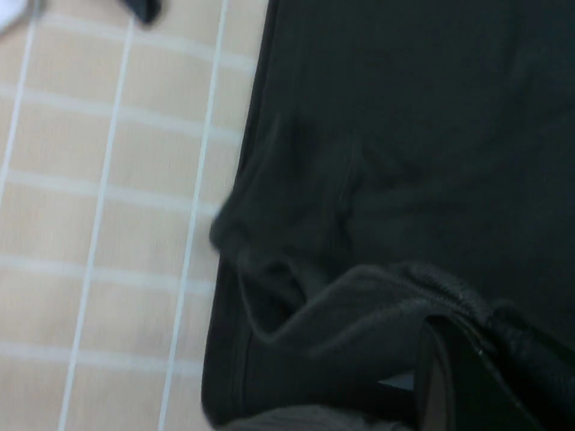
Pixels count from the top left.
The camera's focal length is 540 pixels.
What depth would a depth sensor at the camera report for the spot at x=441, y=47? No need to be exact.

0.33 meters.

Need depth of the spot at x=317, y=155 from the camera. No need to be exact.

0.30 meters.

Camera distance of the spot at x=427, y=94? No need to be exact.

0.32 meters.

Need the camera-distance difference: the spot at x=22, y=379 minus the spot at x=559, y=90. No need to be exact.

-0.09 meters.

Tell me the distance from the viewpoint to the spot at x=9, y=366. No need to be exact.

0.25 meters.

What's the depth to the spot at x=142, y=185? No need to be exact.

0.28 meters.

